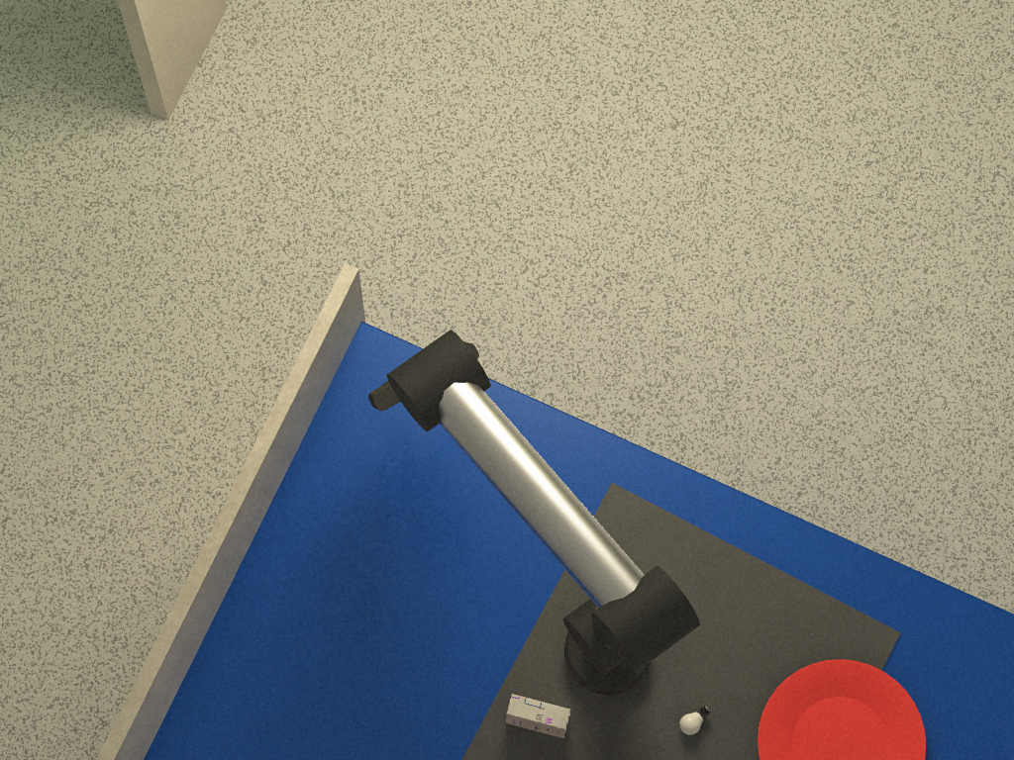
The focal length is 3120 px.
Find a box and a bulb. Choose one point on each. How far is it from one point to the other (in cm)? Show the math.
Box: at (538, 715), depth ≈ 403.8 cm
Bulb: at (693, 720), depth ≈ 408.9 cm
Difference in the image plane ≈ 20.4 cm
Depth difference = 408.9 − 403.8 = 5.1 cm
Distance = √(difference in the image plane² + depth difference²) = √(20.4² + 5.1²) = 21.0 cm
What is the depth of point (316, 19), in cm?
506.6
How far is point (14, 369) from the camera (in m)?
4.907
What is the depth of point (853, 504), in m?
4.860
